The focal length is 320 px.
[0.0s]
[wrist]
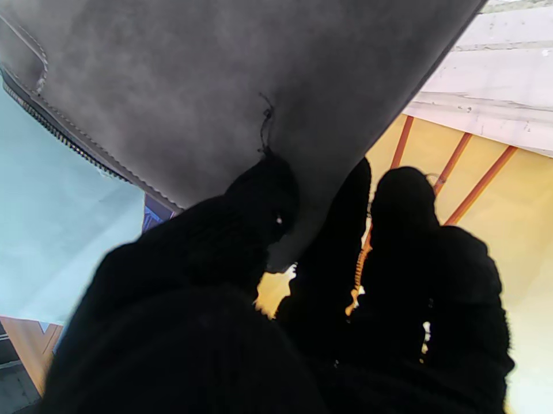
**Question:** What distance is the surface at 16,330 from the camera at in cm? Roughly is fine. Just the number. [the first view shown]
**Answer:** 99

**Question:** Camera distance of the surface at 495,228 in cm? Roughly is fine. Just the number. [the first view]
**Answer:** 44

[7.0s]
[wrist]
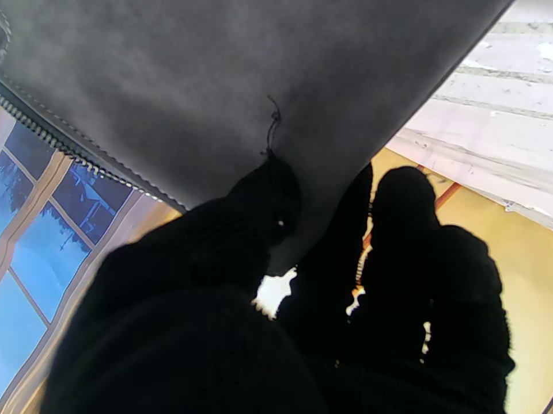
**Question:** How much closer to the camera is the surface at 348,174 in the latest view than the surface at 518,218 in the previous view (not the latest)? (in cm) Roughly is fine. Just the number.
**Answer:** 31

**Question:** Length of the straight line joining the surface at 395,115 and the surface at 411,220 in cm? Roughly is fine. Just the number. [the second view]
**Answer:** 4

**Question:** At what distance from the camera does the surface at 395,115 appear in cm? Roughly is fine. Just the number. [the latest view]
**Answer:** 11

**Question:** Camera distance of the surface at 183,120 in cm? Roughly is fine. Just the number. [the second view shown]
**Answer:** 14

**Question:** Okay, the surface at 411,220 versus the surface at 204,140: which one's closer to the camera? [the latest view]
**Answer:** surface at 411,220

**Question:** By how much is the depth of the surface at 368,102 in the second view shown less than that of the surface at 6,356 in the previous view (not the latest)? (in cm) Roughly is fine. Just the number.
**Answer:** 255

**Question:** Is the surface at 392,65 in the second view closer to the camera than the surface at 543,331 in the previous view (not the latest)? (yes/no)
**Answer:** yes

